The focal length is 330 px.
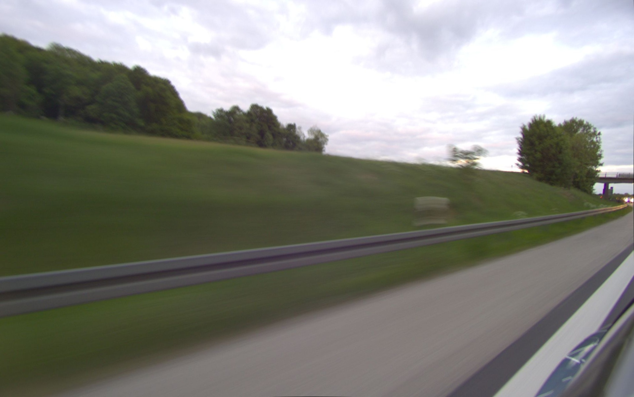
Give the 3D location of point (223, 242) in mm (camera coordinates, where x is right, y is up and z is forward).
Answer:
(-1855, -953, 6798)

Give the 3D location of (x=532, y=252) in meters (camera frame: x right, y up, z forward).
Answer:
(5.71, -1.46, 8.53)

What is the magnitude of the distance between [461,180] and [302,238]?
13.9 meters

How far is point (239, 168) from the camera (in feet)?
32.7

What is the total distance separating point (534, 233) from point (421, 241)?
688cm

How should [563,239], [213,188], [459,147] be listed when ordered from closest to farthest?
[213,188] → [563,239] → [459,147]

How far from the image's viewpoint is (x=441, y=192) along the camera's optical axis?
15.8m

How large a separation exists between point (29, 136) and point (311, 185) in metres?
7.40

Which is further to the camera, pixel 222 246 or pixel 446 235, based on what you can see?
pixel 446 235

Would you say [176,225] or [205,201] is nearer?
[176,225]

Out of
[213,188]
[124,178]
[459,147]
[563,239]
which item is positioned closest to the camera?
[124,178]

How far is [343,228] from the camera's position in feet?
29.8

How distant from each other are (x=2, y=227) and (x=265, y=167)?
6638 millimetres

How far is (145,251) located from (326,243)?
409 centimetres

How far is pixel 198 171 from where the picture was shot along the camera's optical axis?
8.54m

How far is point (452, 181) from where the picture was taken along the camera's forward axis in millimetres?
18495

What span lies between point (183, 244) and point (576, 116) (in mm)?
82266

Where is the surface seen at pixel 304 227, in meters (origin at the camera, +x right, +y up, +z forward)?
(-0.21, -0.80, 8.30)

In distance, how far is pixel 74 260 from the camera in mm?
5260

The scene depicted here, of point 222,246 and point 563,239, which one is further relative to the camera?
point 563,239

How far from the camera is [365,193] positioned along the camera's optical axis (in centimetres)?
1216

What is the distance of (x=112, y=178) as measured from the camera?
6716 mm

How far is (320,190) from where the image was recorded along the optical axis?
1102cm
